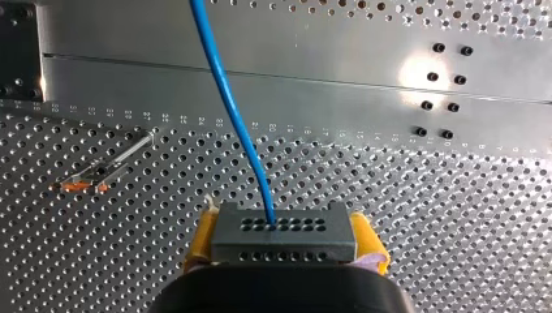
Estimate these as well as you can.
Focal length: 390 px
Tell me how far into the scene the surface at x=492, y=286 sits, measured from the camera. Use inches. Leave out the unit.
19.9

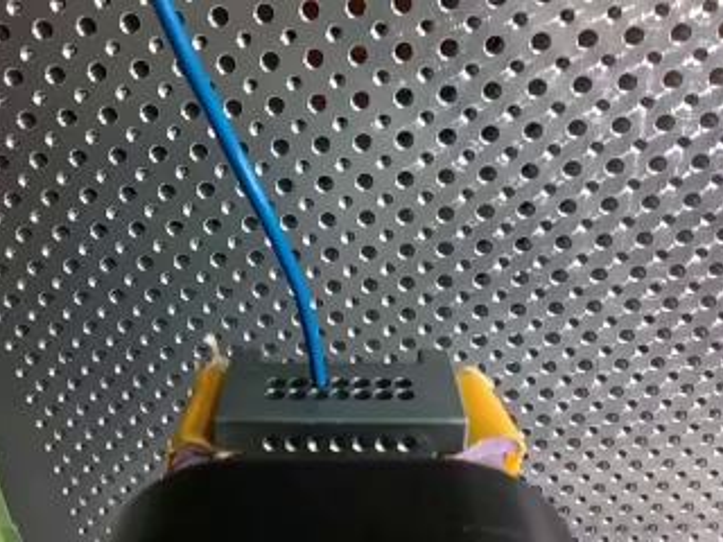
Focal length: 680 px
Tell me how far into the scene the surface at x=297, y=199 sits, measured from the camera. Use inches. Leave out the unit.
13.6

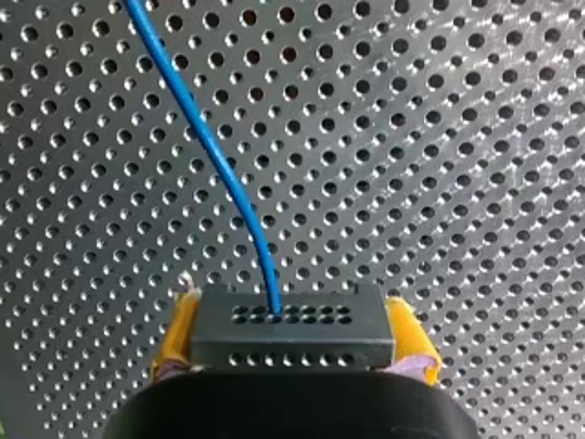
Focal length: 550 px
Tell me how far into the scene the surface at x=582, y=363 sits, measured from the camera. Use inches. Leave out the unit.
15.7

